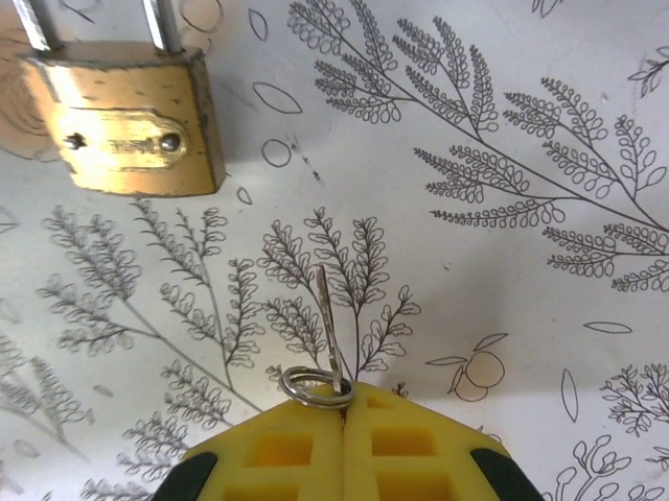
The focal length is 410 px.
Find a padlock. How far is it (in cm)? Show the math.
Pixel: (127, 106)
Endpoints: (36, 106), (209, 85)
Size in pixels = √((209 − 36)² + (106 − 85)²) = 174 px
True size ≈ 3.0 cm
Distance from the camera = focal length × true size / size in pixels = 410 × 3.0 / 174 = 7.1 cm
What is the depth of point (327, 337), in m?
0.10
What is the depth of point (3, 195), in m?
0.09
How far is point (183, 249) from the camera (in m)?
0.09
